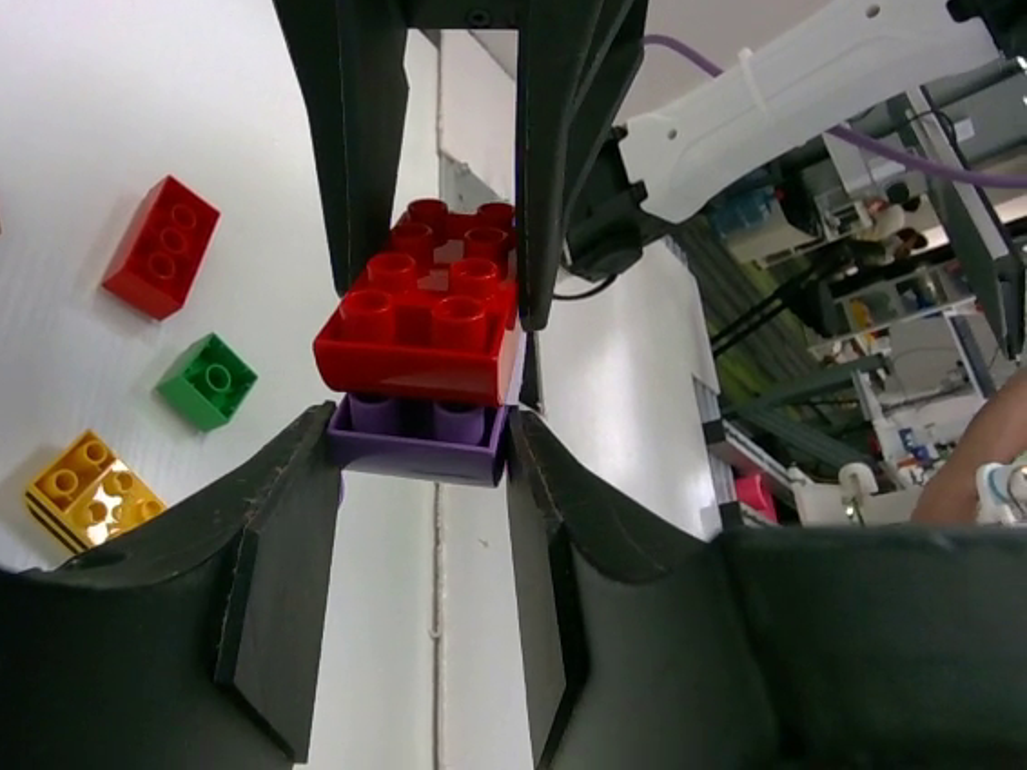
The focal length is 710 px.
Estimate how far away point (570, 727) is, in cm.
7.4
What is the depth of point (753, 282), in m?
5.133
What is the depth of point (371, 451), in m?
0.130
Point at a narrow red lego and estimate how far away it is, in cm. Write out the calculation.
Pixel: (158, 260)
Opposite edges: (129, 230), (199, 265)
Apparent size = √((199 - 129)² + (265 - 230)²) = 78 px
True size ≈ 3.5 cm
Distance = focal length × true size / apparent size = 710 × 3.5 / 78 = 31.9 cm
